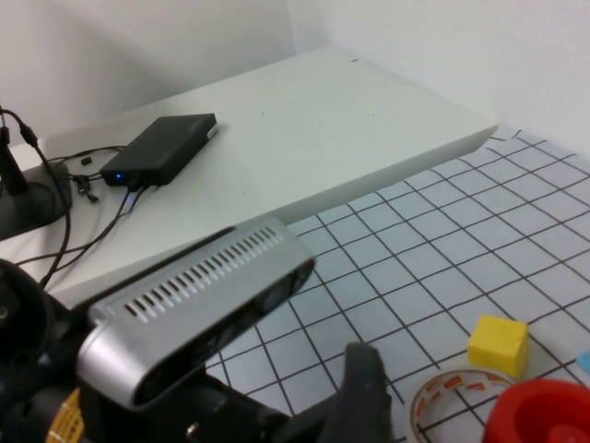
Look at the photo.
How far away from the viewer does the white platform located at (277, 138) sit? (in centimeters) Tell me briefly. -> Around 89.7 cm.
So how far away from us is the surface at (275, 102) in this picture? (in centimeters) Tell me briefly. -> I'd say 104.3 cm.
Tell me how far into the scene the black box located at (167, 149) sits, measured from the camera. (in centimeters) Tell me briefly. -> The depth is 89.9 cm.
Find the distance between the surface at (258, 101) and the white platform located at (277, 138). (in centimeters) Tell me briefly. -> The distance is about 20.1 cm.
How far do you reckon the surface at (319, 220) is from the surface at (506, 40)? (in centimeters) Tell me briefly. -> About 32.4 cm apart.
Judge whether the surface at (23, 244) lies more than 110 cm away from the camera. Reply YES or NO. -> NO
From where this photo was taken, how far away is the surface at (506, 40)? (in centimeters) Tell me briefly. -> Roughly 68.5 cm from the viewpoint.
Which one's further back, the surface at (313, 361) or the surface at (319, 220)? Tell me briefly. -> It's the surface at (319, 220).
